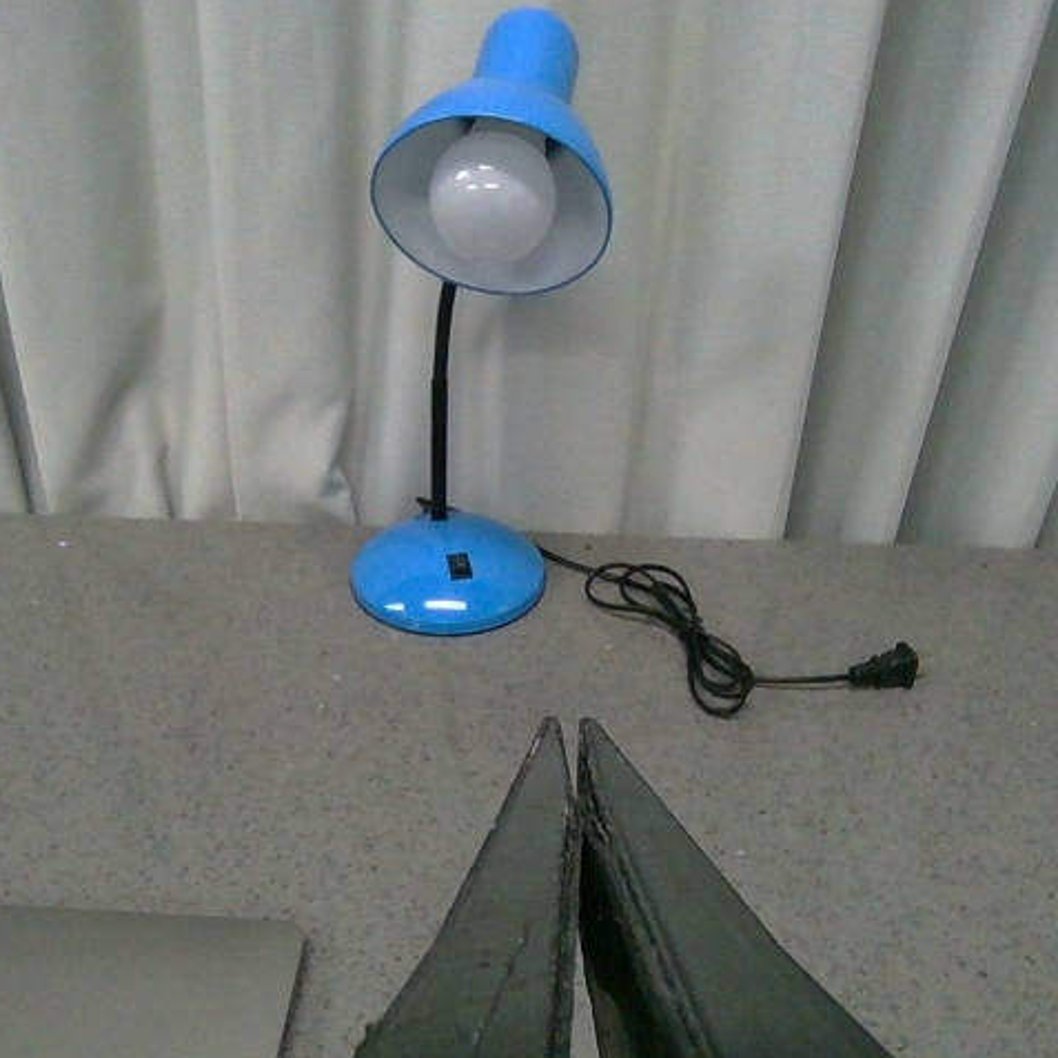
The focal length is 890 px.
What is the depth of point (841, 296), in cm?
62.5
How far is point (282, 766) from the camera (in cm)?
48.3
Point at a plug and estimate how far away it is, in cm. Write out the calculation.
Pixel: (894, 668)
Edges: (859, 665), (917, 665)
Apparent span = 917 - 859 = 58 px
True span ≈ 3.5 cm
Distance from the camera = focal length * true span / apparent span = 890 * 3.5 / 58 = 53.7 cm
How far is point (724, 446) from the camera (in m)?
0.665
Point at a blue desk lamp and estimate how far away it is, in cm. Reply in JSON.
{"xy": [489, 187], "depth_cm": 40.9}
